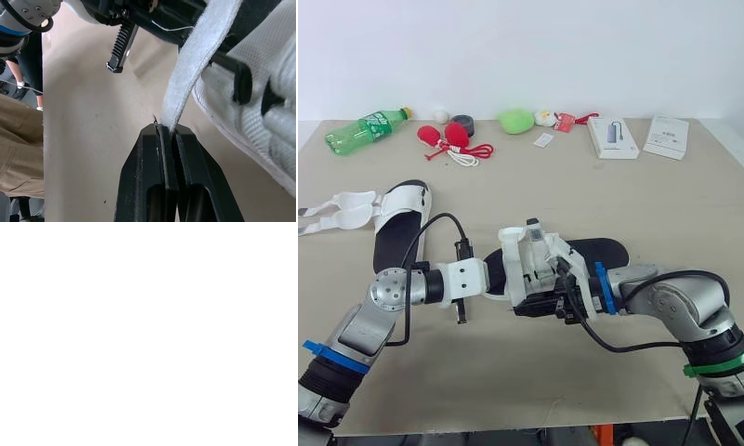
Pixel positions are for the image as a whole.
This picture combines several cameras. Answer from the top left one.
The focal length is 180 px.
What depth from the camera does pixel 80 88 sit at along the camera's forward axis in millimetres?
211

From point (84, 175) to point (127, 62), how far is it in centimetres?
11.5

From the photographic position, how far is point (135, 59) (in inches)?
7.12

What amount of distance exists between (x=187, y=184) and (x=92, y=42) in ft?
0.741

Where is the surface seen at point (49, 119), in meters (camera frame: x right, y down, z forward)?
(-0.125, 0.009, 0.227)

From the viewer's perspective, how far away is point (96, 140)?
16.6cm

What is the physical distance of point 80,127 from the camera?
18.6 cm

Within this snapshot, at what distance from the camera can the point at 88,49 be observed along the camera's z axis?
23.2 cm

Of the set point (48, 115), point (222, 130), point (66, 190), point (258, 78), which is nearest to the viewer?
point (258, 78)

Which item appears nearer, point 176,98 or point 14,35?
point 176,98

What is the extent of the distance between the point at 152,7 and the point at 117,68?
0.065 meters

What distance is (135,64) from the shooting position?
0.178 meters

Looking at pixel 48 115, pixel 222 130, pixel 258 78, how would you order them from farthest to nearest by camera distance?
pixel 48 115, pixel 222 130, pixel 258 78

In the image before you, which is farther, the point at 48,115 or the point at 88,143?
the point at 48,115

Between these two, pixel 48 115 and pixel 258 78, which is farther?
pixel 48 115

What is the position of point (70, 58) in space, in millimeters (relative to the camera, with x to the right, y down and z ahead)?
(-109, -75, 251)

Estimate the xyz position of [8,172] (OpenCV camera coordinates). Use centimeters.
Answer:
(-46.8, 20.0, 59.9)

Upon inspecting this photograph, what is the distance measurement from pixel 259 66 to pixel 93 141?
5.66 inches

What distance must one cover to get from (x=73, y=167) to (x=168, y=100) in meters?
0.129

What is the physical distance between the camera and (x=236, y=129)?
79 mm

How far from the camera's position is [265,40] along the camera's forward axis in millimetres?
70

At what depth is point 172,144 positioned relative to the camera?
74 mm

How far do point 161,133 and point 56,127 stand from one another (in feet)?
0.579
